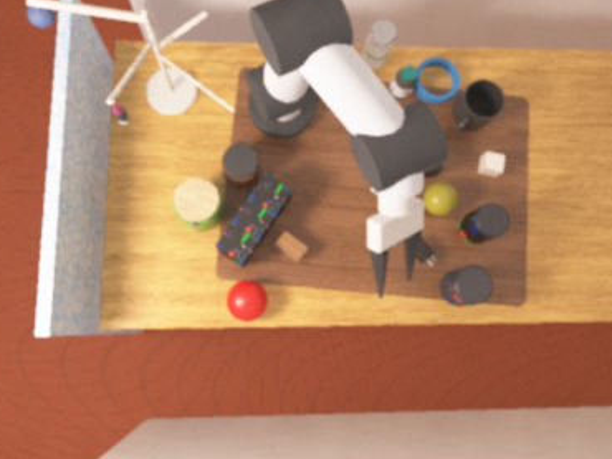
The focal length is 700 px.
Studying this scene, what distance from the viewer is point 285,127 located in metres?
1.392

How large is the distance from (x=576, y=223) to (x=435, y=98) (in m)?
0.391

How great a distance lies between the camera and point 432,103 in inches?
57.31

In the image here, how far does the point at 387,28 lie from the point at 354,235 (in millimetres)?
414

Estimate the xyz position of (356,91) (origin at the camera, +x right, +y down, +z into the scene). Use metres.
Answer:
(0.073, -0.199, 0.996)

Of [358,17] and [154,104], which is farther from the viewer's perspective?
[358,17]

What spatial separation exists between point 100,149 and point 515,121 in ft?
2.886

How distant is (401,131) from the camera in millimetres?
1024

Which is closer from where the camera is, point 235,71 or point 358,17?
point 235,71

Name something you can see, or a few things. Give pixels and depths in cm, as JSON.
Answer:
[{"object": "can", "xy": [467, 286], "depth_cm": 129.7}, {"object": "mug", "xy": [480, 103], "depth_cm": 146.2}, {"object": "ball", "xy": [440, 198], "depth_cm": 136.3}]

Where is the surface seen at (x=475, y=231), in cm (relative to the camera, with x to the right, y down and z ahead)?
(32.3, 0.5, 132.9)

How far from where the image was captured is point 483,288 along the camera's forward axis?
51.14 inches

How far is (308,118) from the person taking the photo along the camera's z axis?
4.589ft

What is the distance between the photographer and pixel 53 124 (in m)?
1.180

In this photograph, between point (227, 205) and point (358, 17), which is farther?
point (358, 17)

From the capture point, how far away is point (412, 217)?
1.142 m

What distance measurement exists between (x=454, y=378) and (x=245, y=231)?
1.081 meters

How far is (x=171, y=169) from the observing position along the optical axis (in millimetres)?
1401
